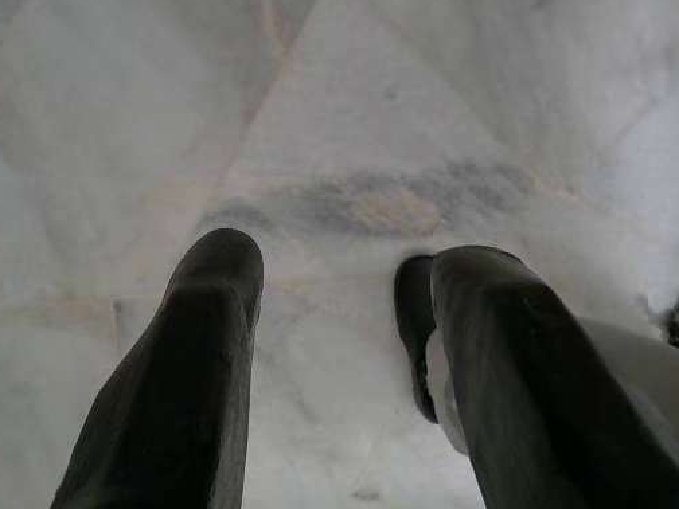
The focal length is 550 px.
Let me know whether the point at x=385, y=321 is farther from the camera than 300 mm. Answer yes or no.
yes

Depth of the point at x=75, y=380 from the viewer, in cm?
~68.3 cm

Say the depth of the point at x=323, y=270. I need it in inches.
~25.7 in

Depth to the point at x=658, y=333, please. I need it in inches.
~25.5 in

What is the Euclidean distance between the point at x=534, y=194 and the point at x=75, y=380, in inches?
~23.9 in

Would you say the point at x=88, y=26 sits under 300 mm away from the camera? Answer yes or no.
no

